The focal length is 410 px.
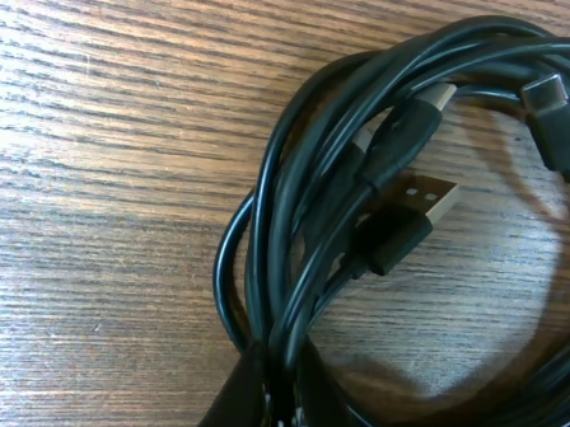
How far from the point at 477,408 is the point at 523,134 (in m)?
0.084

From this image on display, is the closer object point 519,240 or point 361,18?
point 361,18

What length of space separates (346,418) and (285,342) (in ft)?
0.082

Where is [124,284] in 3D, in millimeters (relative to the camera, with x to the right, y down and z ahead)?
(-38, 17, 97)

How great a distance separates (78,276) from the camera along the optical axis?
95 millimetres

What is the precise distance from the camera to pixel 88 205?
0.303 feet

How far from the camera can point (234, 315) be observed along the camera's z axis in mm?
102

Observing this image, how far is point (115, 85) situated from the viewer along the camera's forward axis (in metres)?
0.089

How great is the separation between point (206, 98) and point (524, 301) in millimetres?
108

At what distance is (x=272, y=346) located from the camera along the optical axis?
8.6 centimetres

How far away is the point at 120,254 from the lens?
9.6 centimetres

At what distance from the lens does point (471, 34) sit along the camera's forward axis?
9.0 centimetres

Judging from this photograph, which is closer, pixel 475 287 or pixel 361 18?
pixel 361 18

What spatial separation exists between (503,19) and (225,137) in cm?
6.8

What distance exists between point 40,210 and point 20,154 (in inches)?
0.49

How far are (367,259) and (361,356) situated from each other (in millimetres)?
36

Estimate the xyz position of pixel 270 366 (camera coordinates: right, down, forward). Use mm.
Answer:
(-3, 32, 85)

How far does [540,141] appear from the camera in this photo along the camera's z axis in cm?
9.7

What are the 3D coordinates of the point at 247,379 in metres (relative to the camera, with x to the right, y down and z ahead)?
(-0.007, 0.030, 0.074)

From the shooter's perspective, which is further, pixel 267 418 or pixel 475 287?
pixel 475 287

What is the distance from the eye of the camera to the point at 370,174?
0.087m
